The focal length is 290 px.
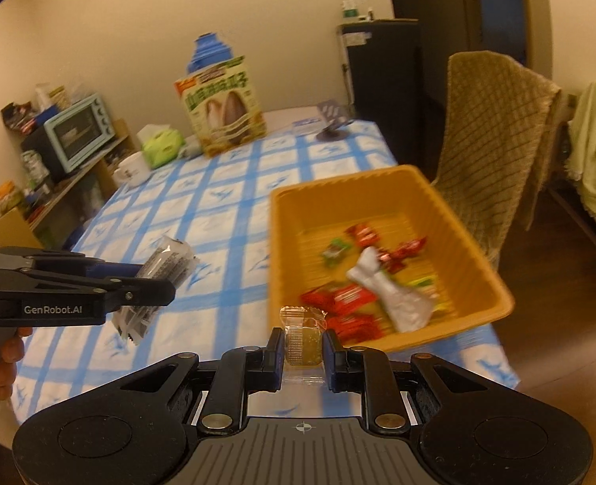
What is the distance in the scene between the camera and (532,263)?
1.150 metres

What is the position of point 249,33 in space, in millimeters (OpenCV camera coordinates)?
(-232, -991, 1129)

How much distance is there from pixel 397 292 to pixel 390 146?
3.379ft

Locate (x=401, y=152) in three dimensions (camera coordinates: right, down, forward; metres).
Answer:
(0.440, -0.393, 1.175)

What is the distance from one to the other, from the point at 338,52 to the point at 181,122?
882 mm

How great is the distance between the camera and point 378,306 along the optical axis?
31.6 cm

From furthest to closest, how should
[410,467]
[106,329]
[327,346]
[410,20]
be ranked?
[410,20], [106,329], [327,346], [410,467]

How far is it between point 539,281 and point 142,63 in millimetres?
2265

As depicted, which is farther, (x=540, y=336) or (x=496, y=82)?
(x=540, y=336)

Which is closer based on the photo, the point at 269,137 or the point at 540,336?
the point at 269,137

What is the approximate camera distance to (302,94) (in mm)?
1332

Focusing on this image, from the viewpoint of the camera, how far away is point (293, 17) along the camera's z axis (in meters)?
1.074

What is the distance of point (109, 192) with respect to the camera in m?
1.317

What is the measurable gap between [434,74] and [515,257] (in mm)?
2349

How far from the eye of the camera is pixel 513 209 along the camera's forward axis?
25.51 inches

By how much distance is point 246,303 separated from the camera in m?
0.361

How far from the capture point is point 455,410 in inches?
2.08
